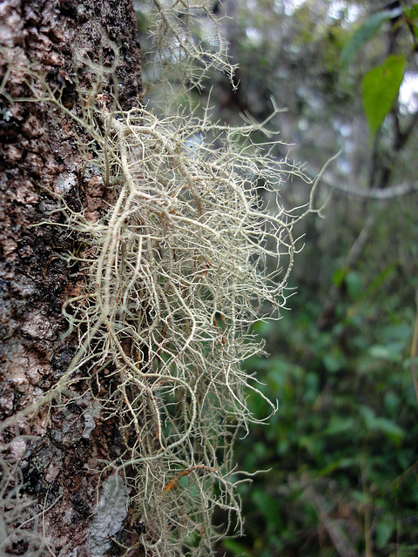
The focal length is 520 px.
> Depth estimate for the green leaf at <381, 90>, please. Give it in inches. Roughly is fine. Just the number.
18
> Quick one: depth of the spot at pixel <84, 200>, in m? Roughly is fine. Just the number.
0.33
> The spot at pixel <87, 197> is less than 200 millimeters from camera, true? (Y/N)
N.
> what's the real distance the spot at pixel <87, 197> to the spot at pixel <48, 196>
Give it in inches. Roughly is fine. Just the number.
1
